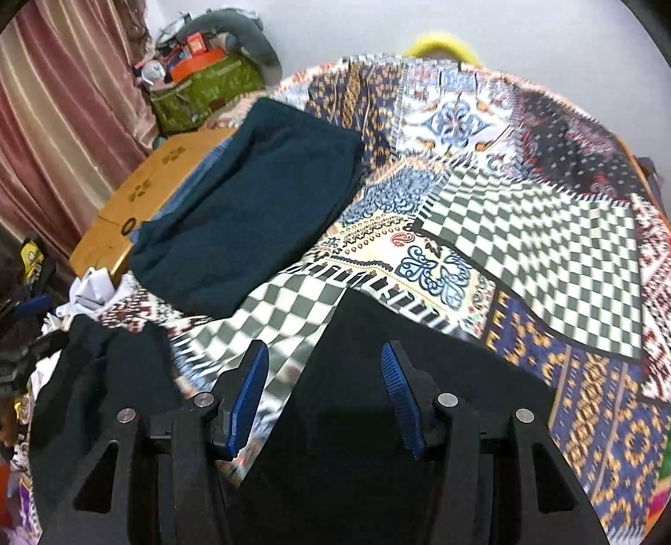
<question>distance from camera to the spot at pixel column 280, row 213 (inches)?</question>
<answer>12 in</answer>
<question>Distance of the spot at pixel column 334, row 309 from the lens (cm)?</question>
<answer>17 cm</answer>
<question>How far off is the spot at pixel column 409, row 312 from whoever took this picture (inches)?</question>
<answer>7 in</answer>
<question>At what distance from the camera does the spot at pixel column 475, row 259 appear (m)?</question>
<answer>0.19 m</answer>
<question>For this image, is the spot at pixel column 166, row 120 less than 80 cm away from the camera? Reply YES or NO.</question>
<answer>NO</answer>
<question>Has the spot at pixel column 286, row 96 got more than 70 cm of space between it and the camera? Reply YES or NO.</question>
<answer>NO</answer>
